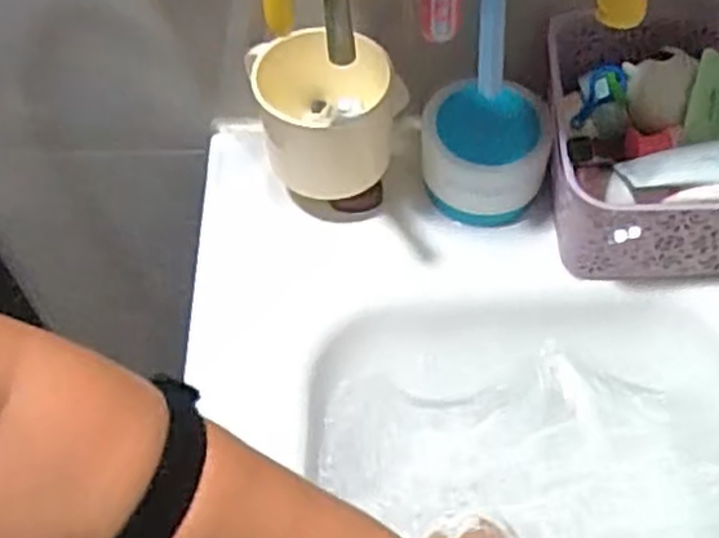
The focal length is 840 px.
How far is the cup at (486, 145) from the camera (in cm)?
58.5
